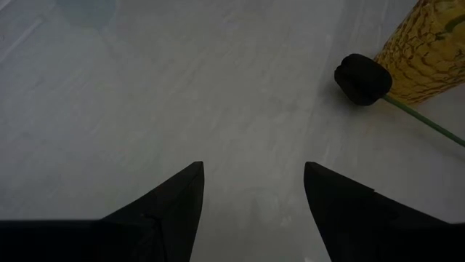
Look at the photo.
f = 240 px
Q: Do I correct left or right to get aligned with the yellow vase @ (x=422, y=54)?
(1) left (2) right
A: (2)
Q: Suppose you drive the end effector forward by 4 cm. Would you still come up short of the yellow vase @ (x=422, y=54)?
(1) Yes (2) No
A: (1)
